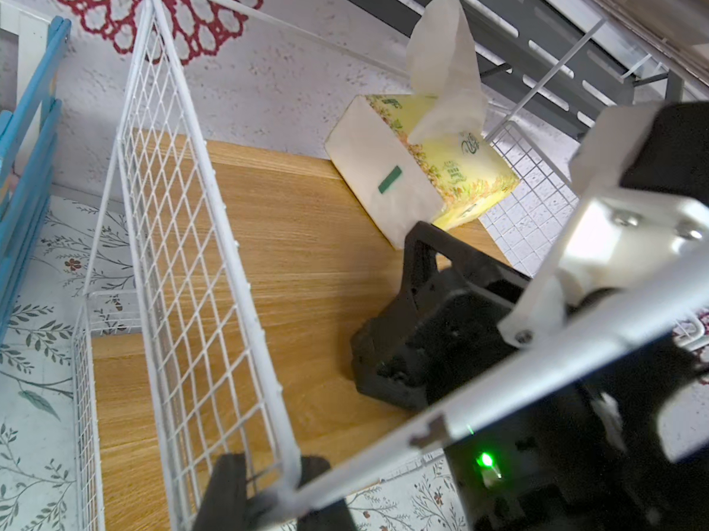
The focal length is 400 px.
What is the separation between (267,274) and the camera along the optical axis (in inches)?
7.79

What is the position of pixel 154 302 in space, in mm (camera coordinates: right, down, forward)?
(-90, 15, 165)

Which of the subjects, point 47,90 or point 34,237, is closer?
point 47,90

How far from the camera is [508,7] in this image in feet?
1.189

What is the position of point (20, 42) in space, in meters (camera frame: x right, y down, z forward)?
(-0.251, -0.158, 0.256)

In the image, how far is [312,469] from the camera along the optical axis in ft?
0.279

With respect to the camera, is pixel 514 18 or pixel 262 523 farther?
pixel 514 18

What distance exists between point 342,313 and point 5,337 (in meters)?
0.316

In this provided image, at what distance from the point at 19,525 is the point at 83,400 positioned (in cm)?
8.7

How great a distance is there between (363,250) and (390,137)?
7.0 centimetres

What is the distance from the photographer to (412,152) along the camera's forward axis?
25.2 cm

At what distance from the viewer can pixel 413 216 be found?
10.14 inches

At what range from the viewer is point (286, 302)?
196mm

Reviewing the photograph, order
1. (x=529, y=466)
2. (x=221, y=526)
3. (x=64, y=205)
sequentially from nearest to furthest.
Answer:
(x=221, y=526) → (x=529, y=466) → (x=64, y=205)

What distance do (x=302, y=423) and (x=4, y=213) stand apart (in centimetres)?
24.9

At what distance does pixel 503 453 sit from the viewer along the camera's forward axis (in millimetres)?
146

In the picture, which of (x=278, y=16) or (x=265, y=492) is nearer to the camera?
(x=265, y=492)

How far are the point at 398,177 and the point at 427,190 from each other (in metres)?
0.022

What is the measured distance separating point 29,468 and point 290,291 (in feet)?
0.872

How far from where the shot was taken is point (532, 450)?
5.64 inches

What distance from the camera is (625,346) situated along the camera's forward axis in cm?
7.1

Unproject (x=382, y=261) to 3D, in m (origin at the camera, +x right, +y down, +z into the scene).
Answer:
(0.015, -0.003, 0.256)

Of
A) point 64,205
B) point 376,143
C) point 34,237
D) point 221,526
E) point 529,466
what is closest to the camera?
point 221,526
